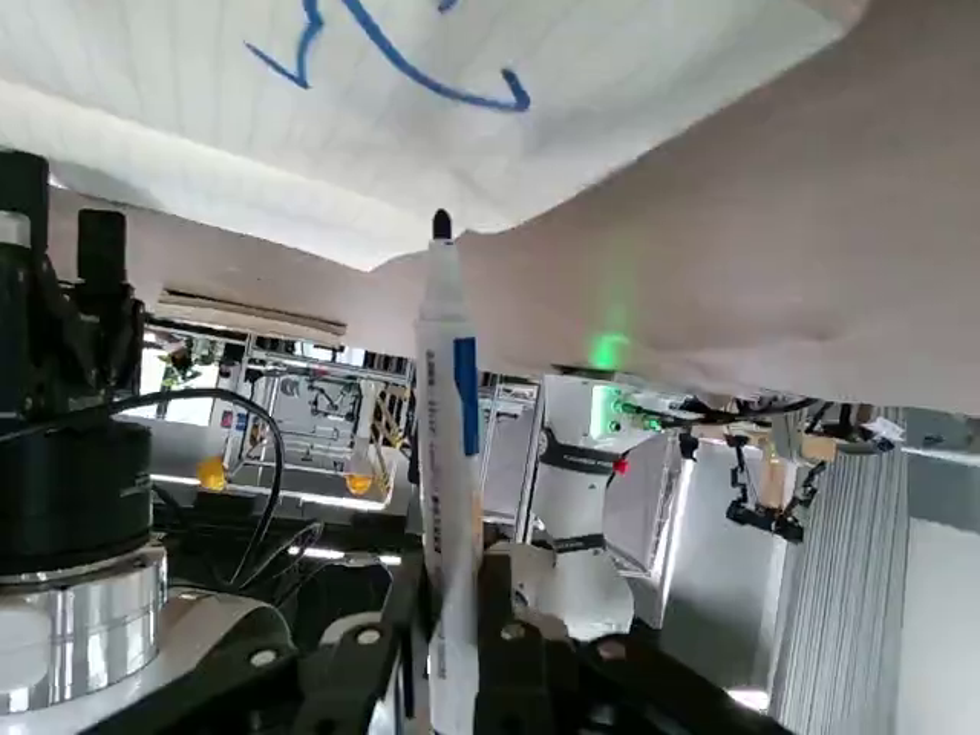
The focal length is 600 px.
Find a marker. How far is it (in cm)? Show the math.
Location: (444, 329)
Opposite edges: (421, 473), (476, 471)
Size in the image = sqrt((476 - 421)**2 + (473 - 471)**2) = 55 px
Physical size ~ 1.2 cm
Depth = focal length * physical size / size in the image = 600 * 1.2 / 55 = 13.1 cm
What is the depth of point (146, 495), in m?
0.282
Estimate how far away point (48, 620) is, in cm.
23.8
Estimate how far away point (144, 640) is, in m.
0.271
